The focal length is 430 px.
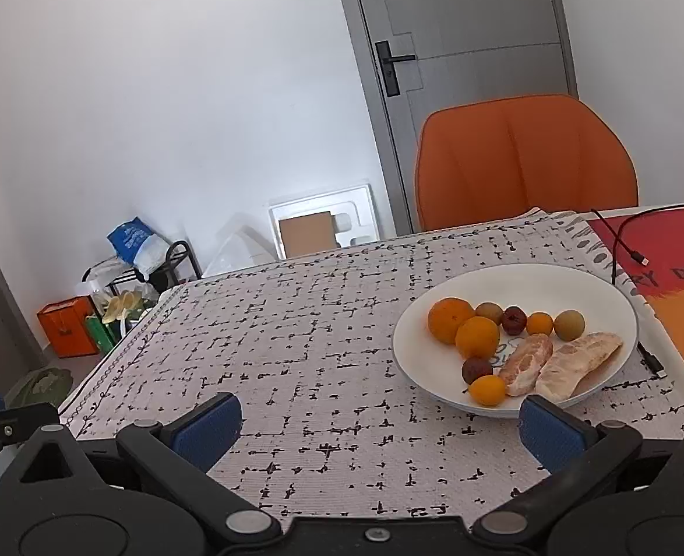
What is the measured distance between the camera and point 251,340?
49.1 cm

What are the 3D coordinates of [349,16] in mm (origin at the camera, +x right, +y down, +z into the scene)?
(9, -1062, 1536)

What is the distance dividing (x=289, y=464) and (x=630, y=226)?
1.751 feet

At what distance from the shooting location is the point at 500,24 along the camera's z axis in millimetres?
1464

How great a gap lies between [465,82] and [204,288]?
4.633 feet

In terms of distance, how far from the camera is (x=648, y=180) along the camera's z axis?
1100 millimetres

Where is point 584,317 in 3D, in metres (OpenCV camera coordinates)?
(0.213, 0.034, 0.342)

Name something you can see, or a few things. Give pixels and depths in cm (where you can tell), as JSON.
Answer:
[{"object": "white plate", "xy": [516, 281], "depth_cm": 40.6}, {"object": "orange chair", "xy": [526, 164], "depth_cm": 83.8}, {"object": "black cable", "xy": [620, 245]}]

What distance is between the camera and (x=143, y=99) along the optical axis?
5.891 ft

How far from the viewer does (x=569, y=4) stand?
4.258ft

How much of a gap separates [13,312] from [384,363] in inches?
111.17

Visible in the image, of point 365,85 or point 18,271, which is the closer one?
point 365,85

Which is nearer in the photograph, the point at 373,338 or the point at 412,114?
the point at 373,338

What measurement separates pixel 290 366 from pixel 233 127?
1.643 m

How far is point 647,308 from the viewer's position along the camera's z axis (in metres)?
0.325

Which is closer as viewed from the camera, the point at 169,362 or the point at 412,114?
the point at 169,362

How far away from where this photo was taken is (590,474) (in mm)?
62

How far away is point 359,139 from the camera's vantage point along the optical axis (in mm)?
1778
